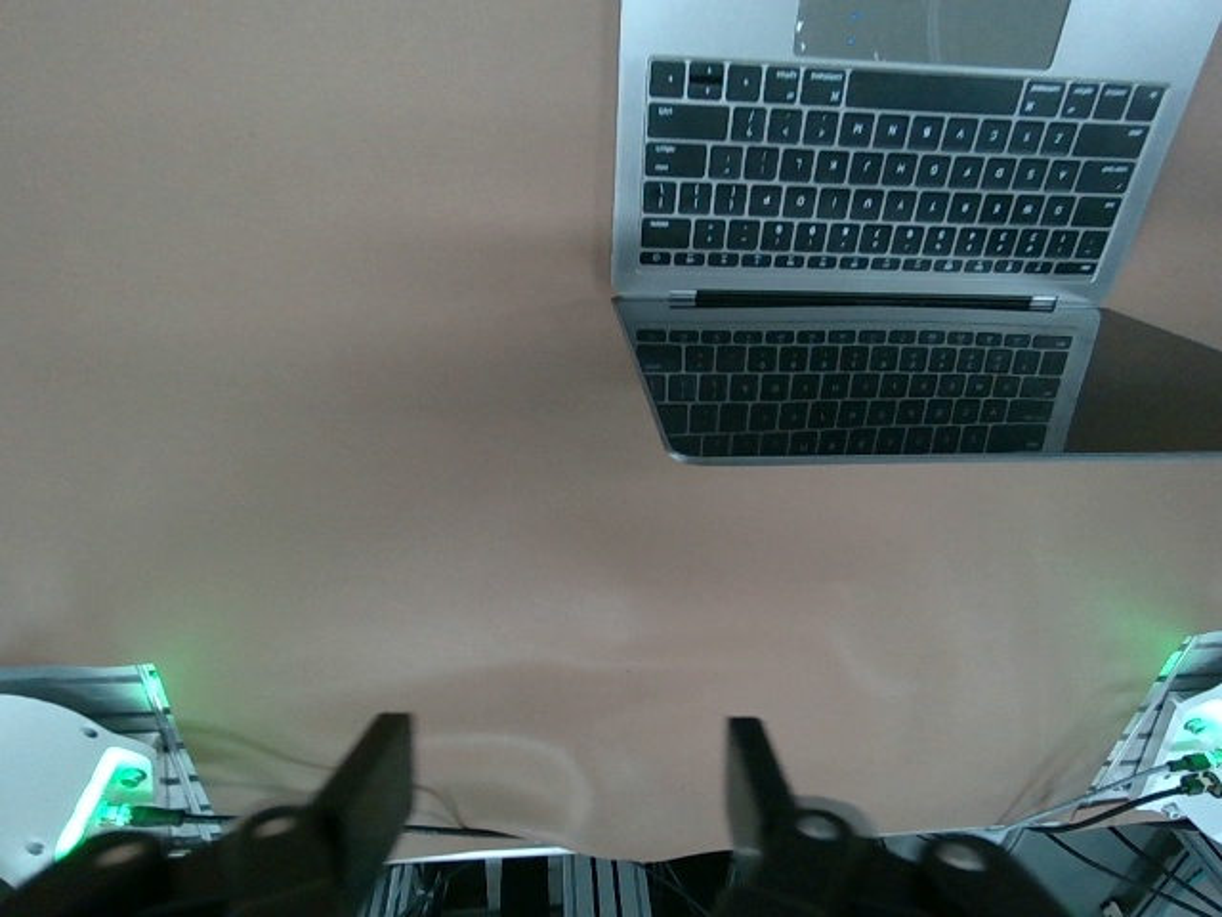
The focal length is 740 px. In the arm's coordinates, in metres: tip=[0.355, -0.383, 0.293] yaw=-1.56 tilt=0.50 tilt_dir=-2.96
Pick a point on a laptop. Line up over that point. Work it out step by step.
Laptop: pixel (881, 199)
Where the gripper would land: (543, 288)
Gap right in the picture ~ 0.184 m
Gap up in the picture ~ 0.041 m
Picture right, in the arm's axes = (cos(yaw), sin(yaw)) = (cos(-1.56), sin(-1.56)) = (0.011, -1.000)
Picture up, in the arm's axes = (-sin(yaw), cos(yaw)) = (1.000, 0.011)
Move = gap right * picture right + gap up * picture up = 0.184 * (0.011, -1.000) + 0.041 * (1.000, 0.011) = (0.043, -0.184) m
Target = tip + move = (0.355, -0.383) + (0.043, -0.184) = (0.398, -0.567) m
Length of the move = sqrt(0.043**2 + (-0.184)**2) = 0.189 m
Lined up already (within 0.02 m)? 0.189 >= 0.02, so no
